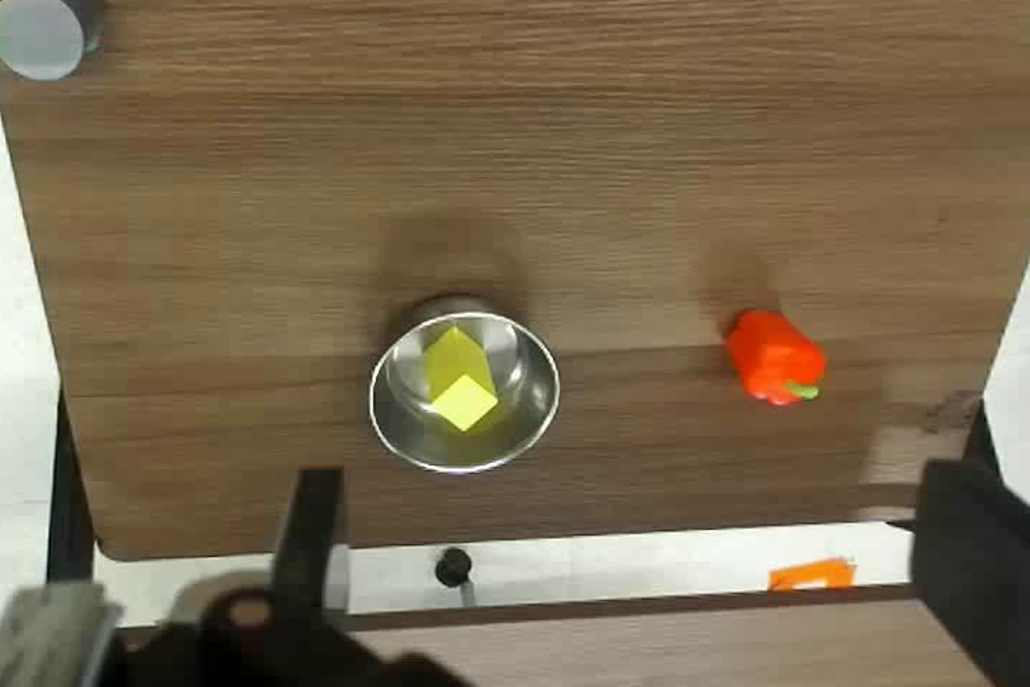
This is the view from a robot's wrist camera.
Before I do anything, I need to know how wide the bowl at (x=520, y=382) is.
About 12.6 cm
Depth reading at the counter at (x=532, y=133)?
About 61.1 cm
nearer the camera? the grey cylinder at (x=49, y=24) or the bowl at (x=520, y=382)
The grey cylinder
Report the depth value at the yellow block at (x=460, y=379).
About 65.2 cm
